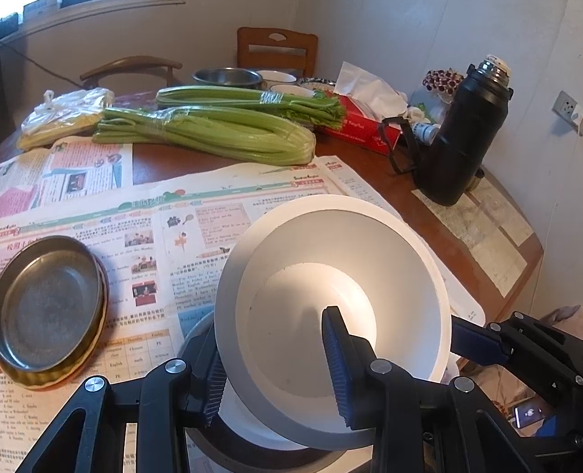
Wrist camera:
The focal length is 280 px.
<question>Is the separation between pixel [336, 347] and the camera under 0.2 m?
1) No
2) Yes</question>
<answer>2</answer>
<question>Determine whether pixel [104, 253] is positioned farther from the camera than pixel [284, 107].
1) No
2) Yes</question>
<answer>1</answer>
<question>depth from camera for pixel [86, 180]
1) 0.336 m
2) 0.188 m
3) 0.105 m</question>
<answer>1</answer>
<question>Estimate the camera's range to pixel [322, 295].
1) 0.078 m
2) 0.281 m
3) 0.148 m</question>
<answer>3</answer>
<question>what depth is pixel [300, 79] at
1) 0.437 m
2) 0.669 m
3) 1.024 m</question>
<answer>2</answer>
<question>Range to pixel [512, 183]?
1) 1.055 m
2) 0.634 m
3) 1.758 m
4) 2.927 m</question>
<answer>2</answer>
